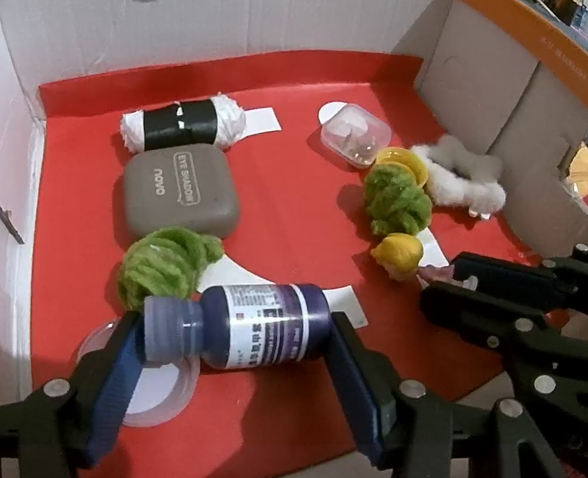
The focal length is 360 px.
The z-distance from the camera to point <406, 128> is 22.2 cm.
The distance from the camera to point <188, 41> is 17.1 cm.
The 3D distance between point <461, 129> and point <188, 41> comes to 18.6 cm.
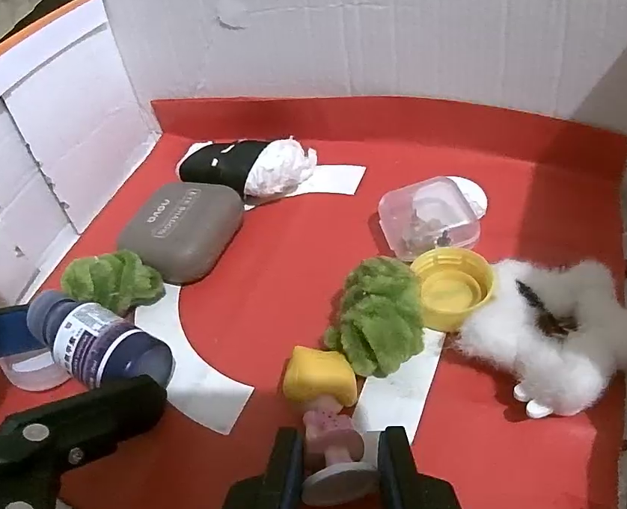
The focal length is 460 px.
The z-distance from the camera to point <609, 230> is 16.3 cm.
The distance from the camera to point <517, 146> is 19.5 cm.
The 3D distance between point <521, 365> and point <523, 287> comes to 3.1 cm.
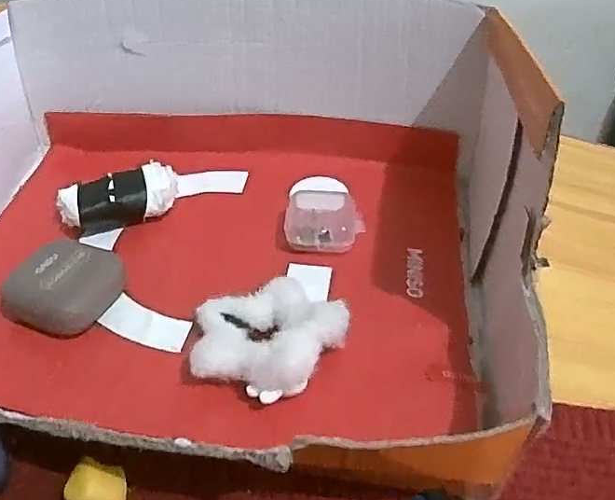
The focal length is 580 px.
The z-distance from the camera to point <152, 368> is 22.0 cm.
The distance from the camera to point <556, 250> is 30.7 cm.
The 3D distance between point <403, 121> and point <556, 250> comes to 11.2 cm.
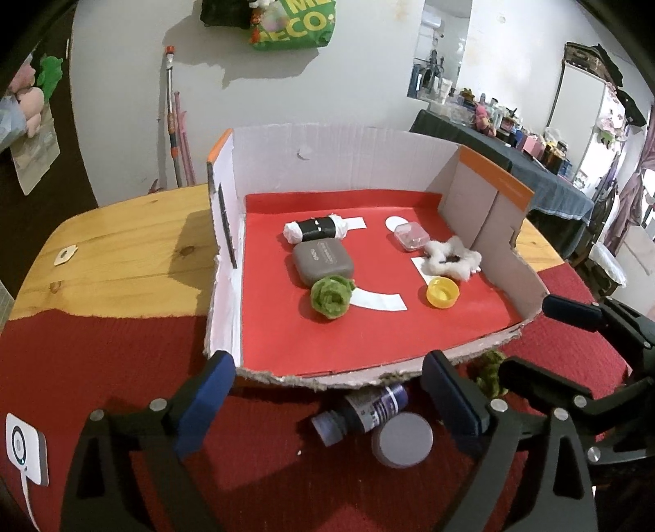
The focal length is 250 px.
The z-distance from the camera to point <321, 90> is 91.5 cm.
The distance from the camera to point <270, 327> is 18.5 cm.
The 3D distance between point <270, 327> and point <321, 90> comes to 118.6 cm.
